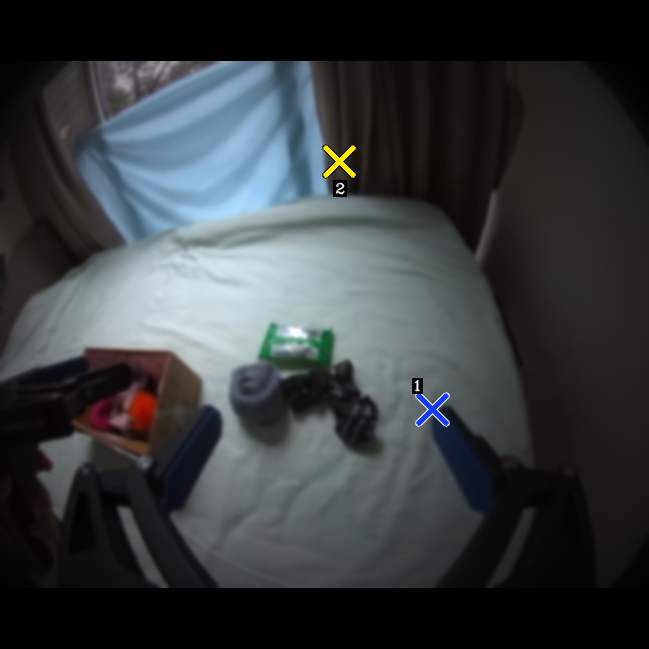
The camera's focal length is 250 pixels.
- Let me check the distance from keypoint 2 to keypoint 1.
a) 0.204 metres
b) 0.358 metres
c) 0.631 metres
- c) 0.631 metres
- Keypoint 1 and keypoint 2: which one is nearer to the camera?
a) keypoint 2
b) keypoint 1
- b) keypoint 1
